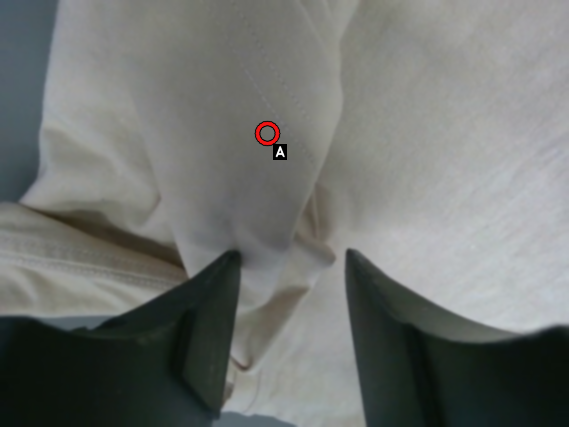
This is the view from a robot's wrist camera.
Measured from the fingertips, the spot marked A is 2.3 inches away.
